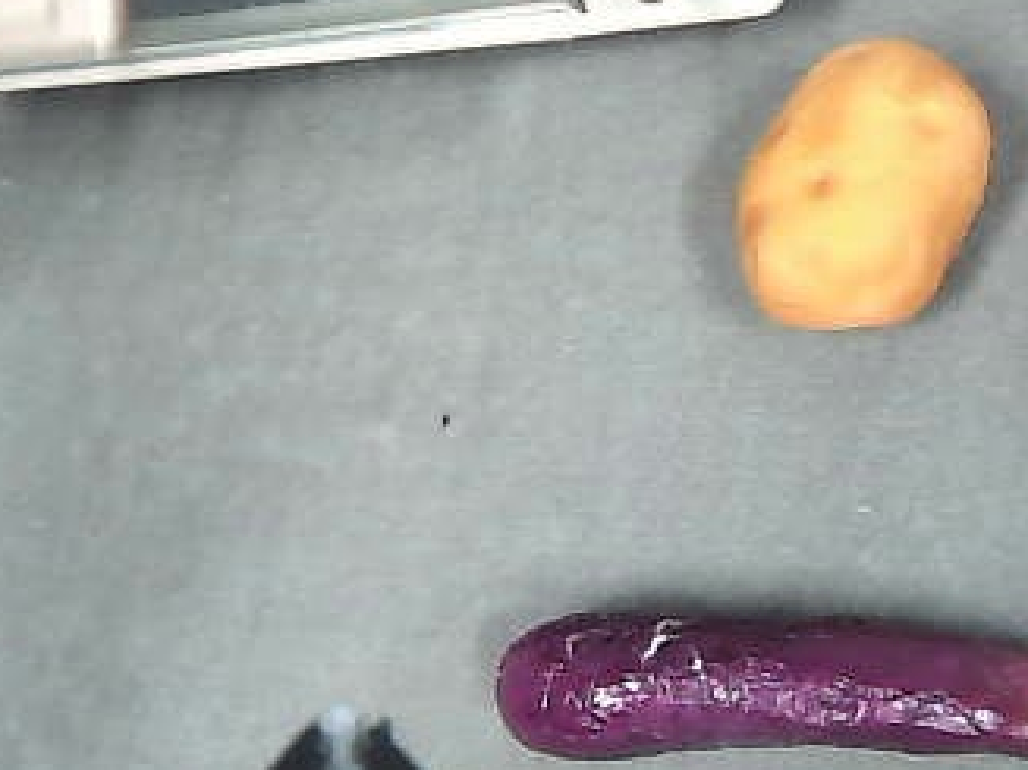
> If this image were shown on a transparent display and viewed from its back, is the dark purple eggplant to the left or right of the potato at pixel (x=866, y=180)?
right
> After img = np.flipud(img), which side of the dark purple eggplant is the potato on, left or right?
right
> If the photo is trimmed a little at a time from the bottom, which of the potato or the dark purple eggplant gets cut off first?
the dark purple eggplant
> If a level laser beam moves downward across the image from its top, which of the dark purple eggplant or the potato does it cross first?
the potato
